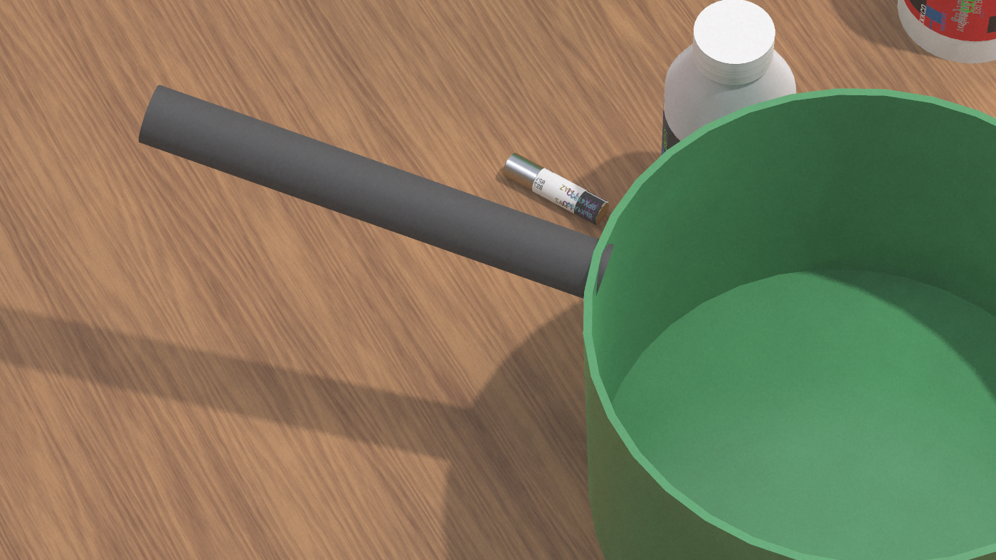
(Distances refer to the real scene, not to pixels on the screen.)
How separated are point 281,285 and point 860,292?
0.226 meters

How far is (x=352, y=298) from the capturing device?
136.3cm

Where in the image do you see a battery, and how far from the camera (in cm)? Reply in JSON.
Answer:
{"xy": [555, 188], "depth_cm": 137.8}

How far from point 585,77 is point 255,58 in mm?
135

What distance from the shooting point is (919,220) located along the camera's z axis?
1.327 metres

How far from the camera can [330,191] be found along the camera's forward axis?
1236mm

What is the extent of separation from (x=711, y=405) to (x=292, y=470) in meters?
0.161

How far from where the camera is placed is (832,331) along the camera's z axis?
4.417 feet

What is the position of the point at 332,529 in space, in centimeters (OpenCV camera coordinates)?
(-6.2, 9.4, 130.6)

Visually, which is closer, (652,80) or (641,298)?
(641,298)

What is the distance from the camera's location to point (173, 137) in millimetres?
1236

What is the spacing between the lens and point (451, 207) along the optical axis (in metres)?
1.235

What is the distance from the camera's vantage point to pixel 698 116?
1.302 metres

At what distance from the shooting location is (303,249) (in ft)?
4.513

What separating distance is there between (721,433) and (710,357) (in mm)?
34

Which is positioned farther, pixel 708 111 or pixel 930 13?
pixel 930 13

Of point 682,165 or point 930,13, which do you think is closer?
point 682,165

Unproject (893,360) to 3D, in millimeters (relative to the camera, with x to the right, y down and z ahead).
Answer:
(152, 31, 1339)
